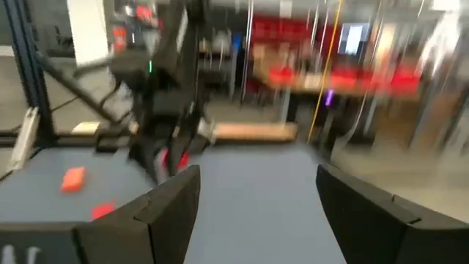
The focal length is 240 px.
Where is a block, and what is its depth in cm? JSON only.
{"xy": [74, 178], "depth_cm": 46.3}
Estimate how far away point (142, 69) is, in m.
0.359
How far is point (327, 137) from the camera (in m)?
3.105
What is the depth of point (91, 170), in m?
0.520
